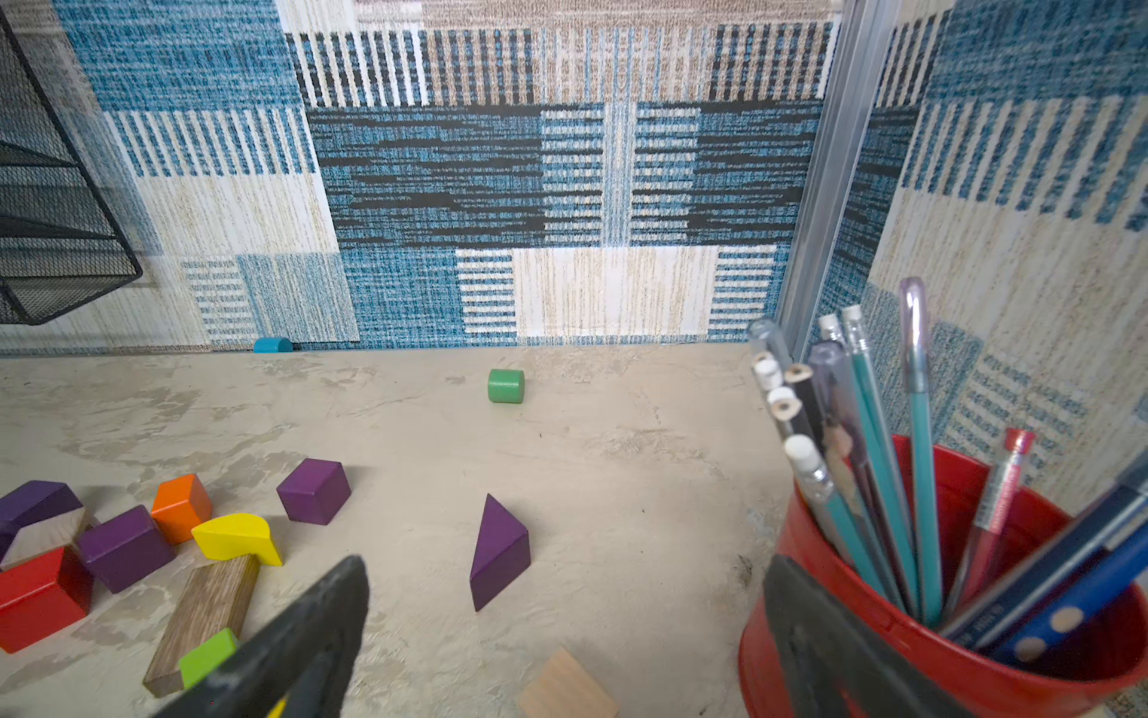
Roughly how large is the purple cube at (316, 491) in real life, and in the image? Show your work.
Real size ≈ 4.0 cm
Edge pixels: (294, 470), (337, 512)
Size in pixels = √((337 - 294)² + (512 - 470)²) = 60 px
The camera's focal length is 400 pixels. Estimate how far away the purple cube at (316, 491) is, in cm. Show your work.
Distance from the camera = focal length · real size / size in pixels = 400 · 4.0 / 60 = 26.7 cm
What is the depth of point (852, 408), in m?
0.119
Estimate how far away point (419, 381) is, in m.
0.437
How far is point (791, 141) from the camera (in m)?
0.445
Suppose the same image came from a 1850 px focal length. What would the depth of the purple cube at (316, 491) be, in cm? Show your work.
Distance from the camera = focal length · real size / size in pixels = 1850 · 4.0 / 60 = 123.3 cm
